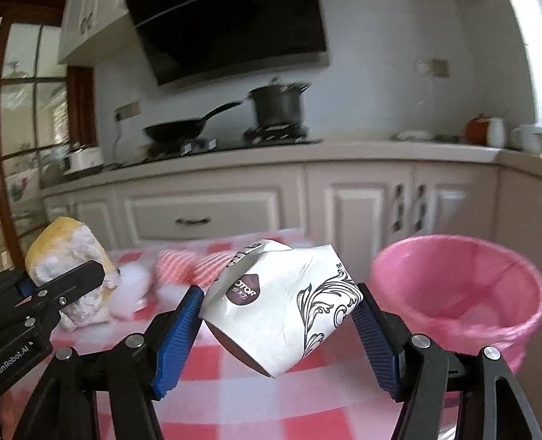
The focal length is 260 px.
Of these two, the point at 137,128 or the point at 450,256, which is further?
the point at 137,128

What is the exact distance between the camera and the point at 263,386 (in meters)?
0.224

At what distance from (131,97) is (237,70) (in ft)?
2.608

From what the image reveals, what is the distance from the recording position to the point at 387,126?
42.75 inches

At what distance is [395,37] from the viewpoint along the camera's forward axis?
923mm

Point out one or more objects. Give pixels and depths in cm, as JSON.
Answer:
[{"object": "pink-lined trash bin", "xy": [462, 288], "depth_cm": 33.1}, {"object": "crumpled white paper cup", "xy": [280, 309], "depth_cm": 8.9}]

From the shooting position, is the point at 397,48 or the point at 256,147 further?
the point at 397,48

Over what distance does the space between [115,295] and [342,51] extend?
128.1 centimetres

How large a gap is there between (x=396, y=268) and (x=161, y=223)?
79.9 cm

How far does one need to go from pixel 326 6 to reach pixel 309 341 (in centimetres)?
142.9

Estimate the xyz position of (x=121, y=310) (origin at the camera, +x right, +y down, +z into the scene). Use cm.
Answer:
(-22.2, 13.3, 32.5)

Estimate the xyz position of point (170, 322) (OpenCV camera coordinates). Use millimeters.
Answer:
(-37, 37, 85)

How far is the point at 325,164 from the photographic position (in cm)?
67.6

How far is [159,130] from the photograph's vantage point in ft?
3.214

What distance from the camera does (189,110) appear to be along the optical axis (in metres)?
1.317

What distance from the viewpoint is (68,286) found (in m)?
0.117

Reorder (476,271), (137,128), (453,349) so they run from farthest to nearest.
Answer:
(137,128), (476,271), (453,349)

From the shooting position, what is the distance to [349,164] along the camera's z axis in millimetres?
657
